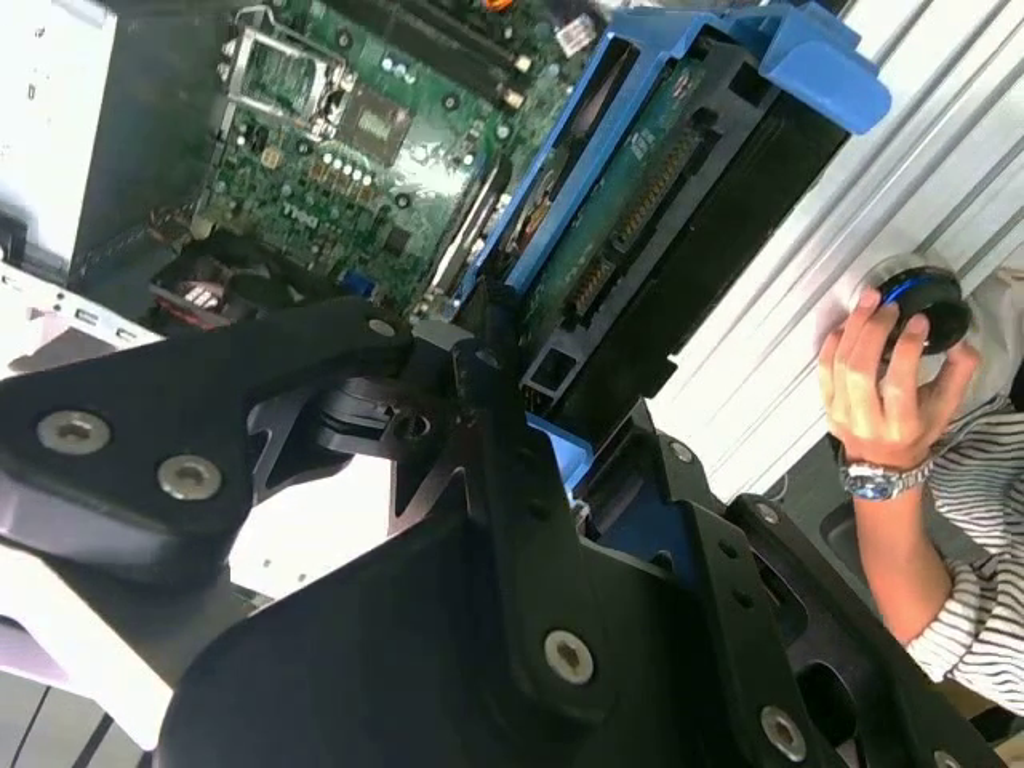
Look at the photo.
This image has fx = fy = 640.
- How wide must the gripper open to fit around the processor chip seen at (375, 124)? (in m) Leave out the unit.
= 0.041
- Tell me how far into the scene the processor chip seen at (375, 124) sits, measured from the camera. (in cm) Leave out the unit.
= 42.1
